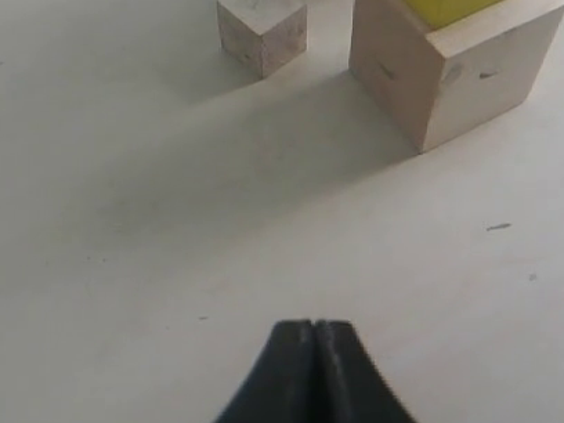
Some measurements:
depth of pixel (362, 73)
16.4 inches from the camera.
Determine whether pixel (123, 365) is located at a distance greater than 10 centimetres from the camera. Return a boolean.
True
